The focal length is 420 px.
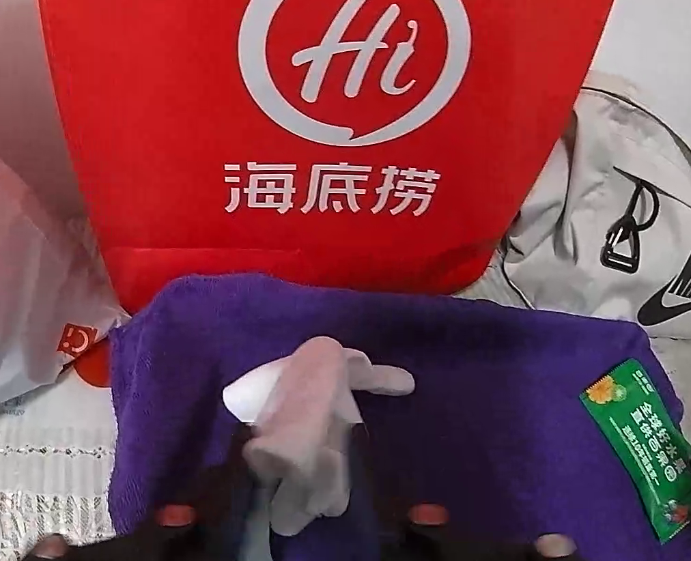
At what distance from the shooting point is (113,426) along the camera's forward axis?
17.5cm

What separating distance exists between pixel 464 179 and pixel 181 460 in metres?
0.182

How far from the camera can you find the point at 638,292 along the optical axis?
254 mm

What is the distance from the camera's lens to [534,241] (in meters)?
0.275

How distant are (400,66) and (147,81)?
3.60 inches

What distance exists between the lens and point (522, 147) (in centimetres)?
18.4

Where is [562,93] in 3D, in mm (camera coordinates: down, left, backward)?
(-89, -102, -163)

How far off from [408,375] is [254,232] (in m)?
0.105

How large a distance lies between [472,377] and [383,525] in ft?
0.579

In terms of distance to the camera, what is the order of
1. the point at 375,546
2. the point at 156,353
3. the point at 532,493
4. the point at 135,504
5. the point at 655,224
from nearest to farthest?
the point at 375,546 < the point at 135,504 < the point at 156,353 < the point at 532,493 < the point at 655,224

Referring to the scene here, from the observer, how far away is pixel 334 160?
17.1cm

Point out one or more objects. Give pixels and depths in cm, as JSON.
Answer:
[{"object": "red paper bag", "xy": [328, 61], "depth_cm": 13.6}, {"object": "purple towel", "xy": [478, 436], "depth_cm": 21.3}]

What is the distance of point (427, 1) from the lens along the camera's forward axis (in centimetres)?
12.3

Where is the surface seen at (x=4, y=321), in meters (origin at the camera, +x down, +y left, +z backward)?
(0.014, 0.151, -0.141)

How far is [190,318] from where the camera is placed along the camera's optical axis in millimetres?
190

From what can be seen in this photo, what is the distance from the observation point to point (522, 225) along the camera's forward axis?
269 mm

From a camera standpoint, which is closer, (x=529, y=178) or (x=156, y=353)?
(x=156, y=353)

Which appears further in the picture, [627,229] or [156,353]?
[627,229]
